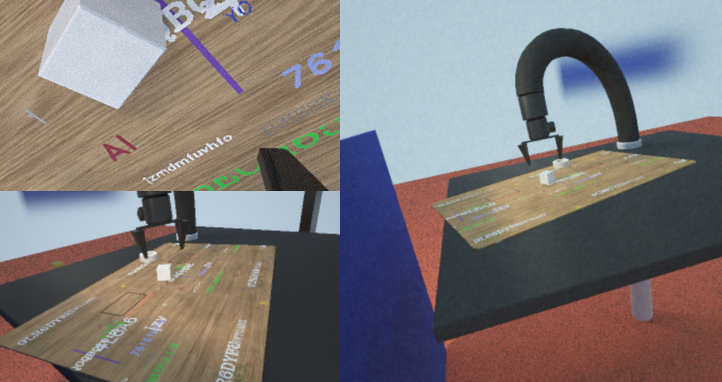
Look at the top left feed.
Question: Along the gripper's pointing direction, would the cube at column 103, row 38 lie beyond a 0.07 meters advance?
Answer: no

